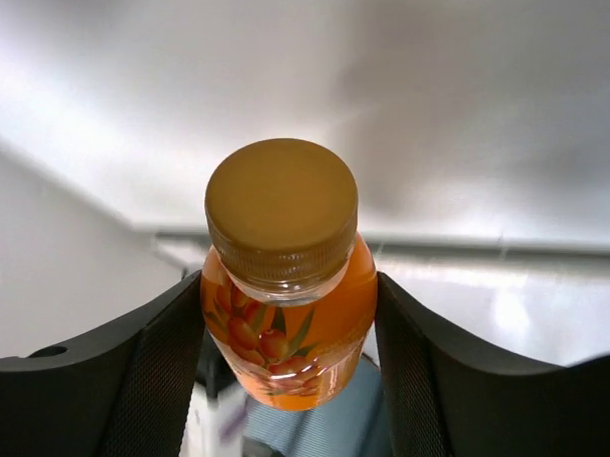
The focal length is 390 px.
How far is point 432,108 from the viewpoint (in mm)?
148

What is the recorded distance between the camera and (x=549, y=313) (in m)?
0.247

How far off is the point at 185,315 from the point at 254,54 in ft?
0.369

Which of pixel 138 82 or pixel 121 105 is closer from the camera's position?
pixel 138 82

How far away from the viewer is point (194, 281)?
13.0 centimetres

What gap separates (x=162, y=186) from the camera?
1.300ft

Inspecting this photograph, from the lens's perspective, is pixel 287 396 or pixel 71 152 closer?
pixel 287 396

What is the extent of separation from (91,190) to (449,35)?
58.7 centimetres

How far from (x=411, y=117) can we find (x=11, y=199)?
0.668 meters

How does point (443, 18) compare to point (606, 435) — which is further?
point (443, 18)

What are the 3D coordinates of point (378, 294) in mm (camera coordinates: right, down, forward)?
(24, 22, 130)

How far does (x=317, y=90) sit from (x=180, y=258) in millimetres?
616

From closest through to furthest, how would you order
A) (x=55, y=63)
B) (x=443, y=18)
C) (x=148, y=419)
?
(x=148, y=419), (x=443, y=18), (x=55, y=63)

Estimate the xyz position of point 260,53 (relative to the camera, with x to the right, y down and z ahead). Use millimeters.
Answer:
(-18, -73, 164)

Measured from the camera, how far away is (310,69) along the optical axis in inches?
6.26

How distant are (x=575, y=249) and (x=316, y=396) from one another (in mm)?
144

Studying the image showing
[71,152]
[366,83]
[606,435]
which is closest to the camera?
[606,435]

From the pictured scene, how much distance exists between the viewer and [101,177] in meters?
0.480

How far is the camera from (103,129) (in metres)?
0.326

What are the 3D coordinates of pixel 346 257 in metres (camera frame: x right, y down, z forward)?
(0.011, 0.008, 0.102)

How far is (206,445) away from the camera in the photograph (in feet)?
1.454

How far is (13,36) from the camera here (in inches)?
9.88

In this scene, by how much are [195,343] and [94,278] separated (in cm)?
64.9
